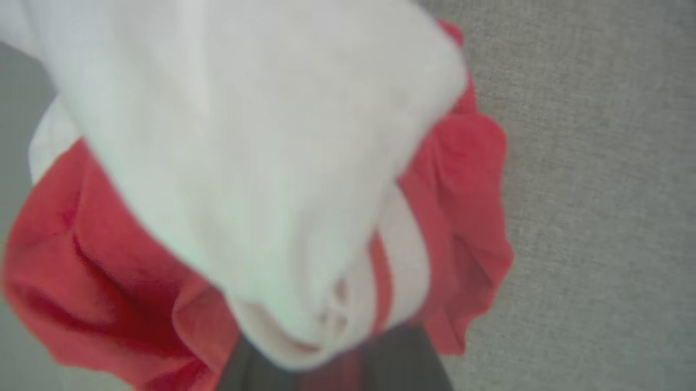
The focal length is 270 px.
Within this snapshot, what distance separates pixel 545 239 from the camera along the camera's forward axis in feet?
0.359

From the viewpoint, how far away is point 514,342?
11.9 cm

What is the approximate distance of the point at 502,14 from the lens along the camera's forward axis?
100mm

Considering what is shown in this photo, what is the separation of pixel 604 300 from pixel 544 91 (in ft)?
0.316

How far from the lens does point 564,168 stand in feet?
0.343

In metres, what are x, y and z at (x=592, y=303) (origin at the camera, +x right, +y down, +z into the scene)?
(0.110, 0.052, 0.112)

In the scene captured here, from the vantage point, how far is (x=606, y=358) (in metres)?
0.116

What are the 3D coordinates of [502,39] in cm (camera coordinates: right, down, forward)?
(6.1, -5.8, 10.1)

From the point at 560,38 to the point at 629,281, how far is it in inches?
4.26

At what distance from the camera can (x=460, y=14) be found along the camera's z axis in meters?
0.101

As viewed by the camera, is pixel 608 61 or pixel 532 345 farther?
pixel 532 345

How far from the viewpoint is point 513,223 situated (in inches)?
4.34

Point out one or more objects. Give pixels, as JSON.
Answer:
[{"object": "white sleeve", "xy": [261, 163]}]

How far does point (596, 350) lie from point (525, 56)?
13.7 cm

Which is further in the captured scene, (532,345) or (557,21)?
(532,345)

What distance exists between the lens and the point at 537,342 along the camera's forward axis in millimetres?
118

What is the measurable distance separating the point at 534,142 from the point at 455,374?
0.113m
